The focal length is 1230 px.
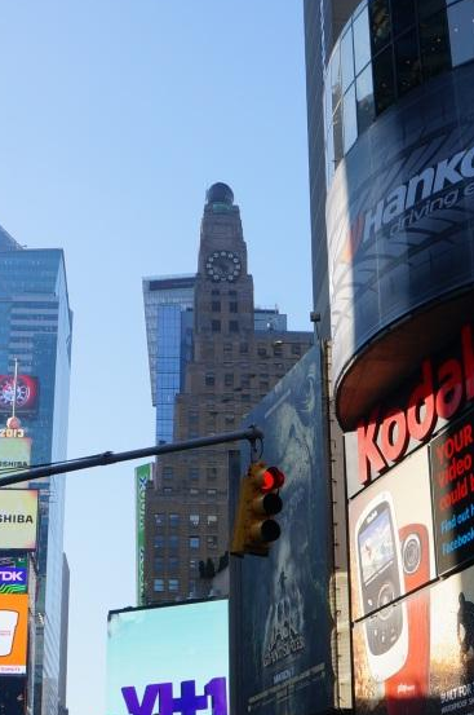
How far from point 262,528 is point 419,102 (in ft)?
120

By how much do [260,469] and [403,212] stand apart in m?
33.9

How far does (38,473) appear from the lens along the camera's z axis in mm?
13146

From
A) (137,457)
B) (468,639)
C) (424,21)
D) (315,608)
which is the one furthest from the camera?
(315,608)

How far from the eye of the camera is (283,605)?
6226 centimetres

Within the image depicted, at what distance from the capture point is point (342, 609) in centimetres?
5628

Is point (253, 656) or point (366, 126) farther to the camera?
point (253, 656)

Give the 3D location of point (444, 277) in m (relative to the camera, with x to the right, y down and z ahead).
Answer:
(7.07, -2.68, 42.39)

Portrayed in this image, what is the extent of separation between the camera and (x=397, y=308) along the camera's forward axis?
146ft

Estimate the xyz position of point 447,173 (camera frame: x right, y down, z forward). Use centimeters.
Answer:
(733, -630, 4386)

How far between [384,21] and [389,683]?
25.9 m

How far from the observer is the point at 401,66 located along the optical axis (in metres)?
48.3

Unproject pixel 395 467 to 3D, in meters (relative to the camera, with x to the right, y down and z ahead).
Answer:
(6.32, 4.36, 48.78)

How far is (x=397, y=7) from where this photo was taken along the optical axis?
4981 centimetres

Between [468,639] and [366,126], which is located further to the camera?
[366,126]

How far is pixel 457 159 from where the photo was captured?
1719 inches

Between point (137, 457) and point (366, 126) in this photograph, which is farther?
point (366, 126)

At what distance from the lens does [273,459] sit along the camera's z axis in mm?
64443

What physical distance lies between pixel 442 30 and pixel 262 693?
113 ft

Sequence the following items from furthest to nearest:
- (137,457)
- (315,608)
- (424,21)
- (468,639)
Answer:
(315,608)
(424,21)
(468,639)
(137,457)

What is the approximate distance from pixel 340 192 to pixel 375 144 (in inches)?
119

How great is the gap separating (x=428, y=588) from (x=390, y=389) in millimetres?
9005

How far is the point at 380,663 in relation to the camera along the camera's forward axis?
4813 centimetres
